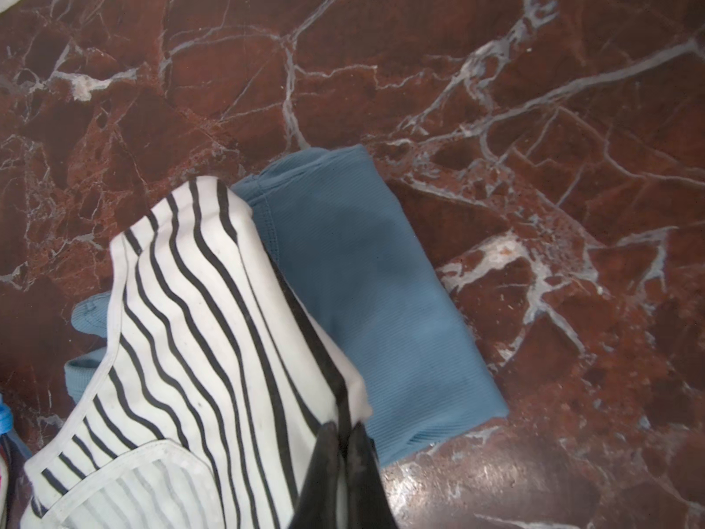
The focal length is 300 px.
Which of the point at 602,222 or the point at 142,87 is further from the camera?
the point at 142,87

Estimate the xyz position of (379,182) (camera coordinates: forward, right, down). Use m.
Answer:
(0.179, 0.015, -0.046)

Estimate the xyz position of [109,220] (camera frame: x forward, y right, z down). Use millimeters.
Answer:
(229, -195, -33)

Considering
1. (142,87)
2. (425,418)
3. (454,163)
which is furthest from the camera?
(142,87)

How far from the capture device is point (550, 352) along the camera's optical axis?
7.08 inches

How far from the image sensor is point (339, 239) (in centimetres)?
18.2

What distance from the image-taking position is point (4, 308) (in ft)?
0.79

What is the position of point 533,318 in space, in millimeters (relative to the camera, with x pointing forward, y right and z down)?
(182, 107, 30)

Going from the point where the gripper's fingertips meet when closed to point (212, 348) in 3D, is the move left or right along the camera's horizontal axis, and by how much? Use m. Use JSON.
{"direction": "left", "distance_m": 0.073}

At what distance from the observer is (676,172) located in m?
0.17

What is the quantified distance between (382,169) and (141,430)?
0.22 meters

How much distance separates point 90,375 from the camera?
18.9 cm

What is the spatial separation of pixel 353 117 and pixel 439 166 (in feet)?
0.22

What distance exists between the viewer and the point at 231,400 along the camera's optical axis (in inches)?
6.28

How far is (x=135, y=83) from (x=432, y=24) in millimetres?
227

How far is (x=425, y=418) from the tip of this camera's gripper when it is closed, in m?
0.09

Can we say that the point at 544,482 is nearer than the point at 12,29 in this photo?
Yes

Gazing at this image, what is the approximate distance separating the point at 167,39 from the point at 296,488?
0.972ft

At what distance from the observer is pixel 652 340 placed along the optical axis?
6.80 inches

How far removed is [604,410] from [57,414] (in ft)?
1.27

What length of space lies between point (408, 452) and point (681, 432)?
0.481 ft

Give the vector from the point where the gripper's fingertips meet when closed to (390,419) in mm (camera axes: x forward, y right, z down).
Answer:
(83, 26, 34)

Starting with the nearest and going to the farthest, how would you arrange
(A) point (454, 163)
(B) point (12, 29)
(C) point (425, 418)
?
(C) point (425, 418) < (A) point (454, 163) < (B) point (12, 29)

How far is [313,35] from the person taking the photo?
20.9 cm

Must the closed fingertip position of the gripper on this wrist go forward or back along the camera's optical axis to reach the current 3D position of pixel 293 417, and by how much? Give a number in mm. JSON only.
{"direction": "forward", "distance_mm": 19}

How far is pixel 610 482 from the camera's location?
0.17 metres
